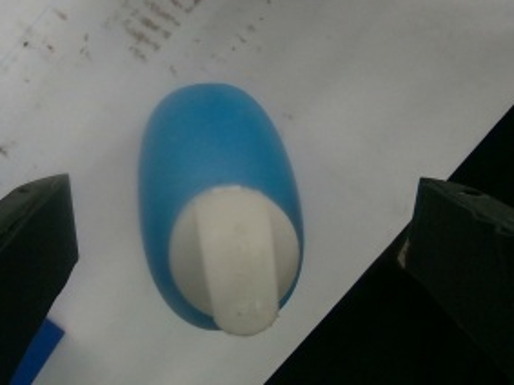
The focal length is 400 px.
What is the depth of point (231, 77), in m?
0.282
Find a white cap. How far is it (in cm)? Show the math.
Location: (235, 253)
Edge pixels: (205, 311), (261, 195)
Size in pixels = sqrt((261 - 205)^2 + (311 - 195)^2) = 129 px
Actual size: about 3.1 cm
Depth = focal length * actual size / size in pixels = 400 * 3.1 / 129 = 9.6 cm
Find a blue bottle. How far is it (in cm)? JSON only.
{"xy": [222, 224], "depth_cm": 9.3}
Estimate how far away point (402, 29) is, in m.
0.286
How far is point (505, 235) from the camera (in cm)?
6.8
